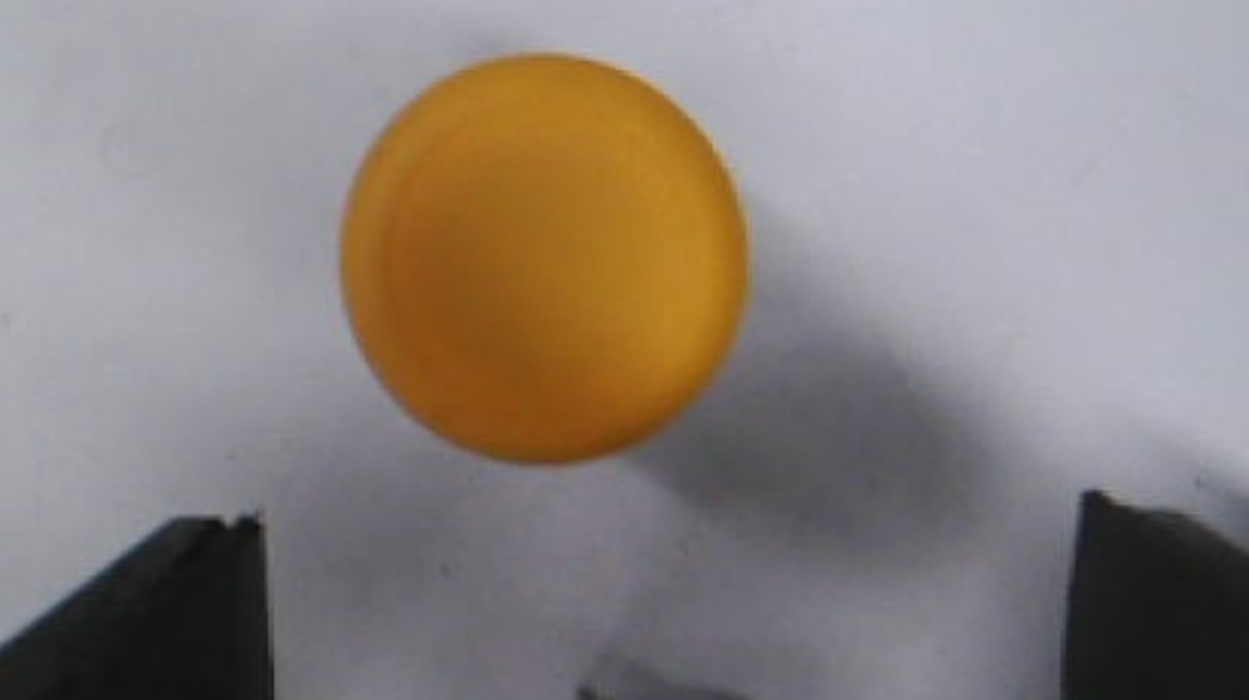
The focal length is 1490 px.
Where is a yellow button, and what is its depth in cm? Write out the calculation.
Pixel: (546, 263)
Endpoints: (342, 258), (747, 258)
Size in the image = 747 − 342 = 405 px
True size ≈ 3.8 cm
Depth = focal length × true size / size in the image = 1490 × 3.8 / 405 = 14.0 cm
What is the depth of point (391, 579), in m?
0.21
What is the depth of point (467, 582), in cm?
21.4
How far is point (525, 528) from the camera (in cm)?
21.4
